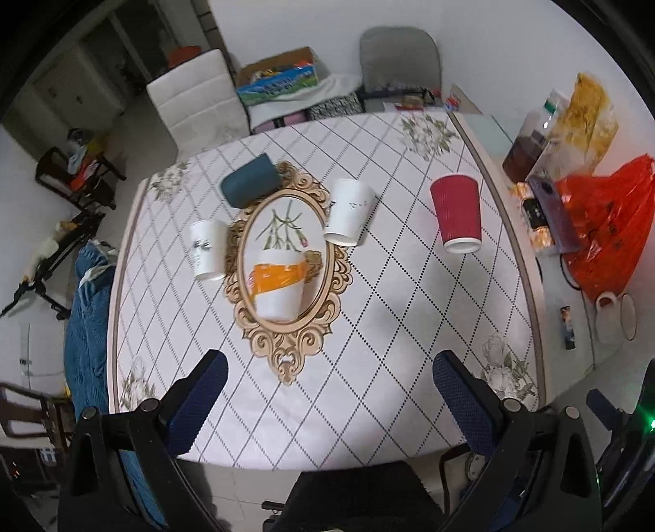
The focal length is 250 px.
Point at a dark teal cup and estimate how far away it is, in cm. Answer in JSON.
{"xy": [250, 180], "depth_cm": 40.9}
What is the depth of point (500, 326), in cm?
33.3
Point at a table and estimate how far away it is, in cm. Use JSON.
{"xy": [369, 327], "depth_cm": 36.0}
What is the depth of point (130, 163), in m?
1.835
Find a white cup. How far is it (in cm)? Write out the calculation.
Location: (348, 213)
Opposite edges: (337, 245), (359, 181)
Apparent span = √((359 - 337)² + (245 - 181)²) = 68 px
Real span ≈ 10.5 cm
Depth = focal length · real span / apparent span = 250 · 10.5 / 68 = 38.6 cm
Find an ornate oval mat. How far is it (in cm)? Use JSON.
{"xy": [287, 360], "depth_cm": 35.7}
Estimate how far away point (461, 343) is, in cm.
33.3
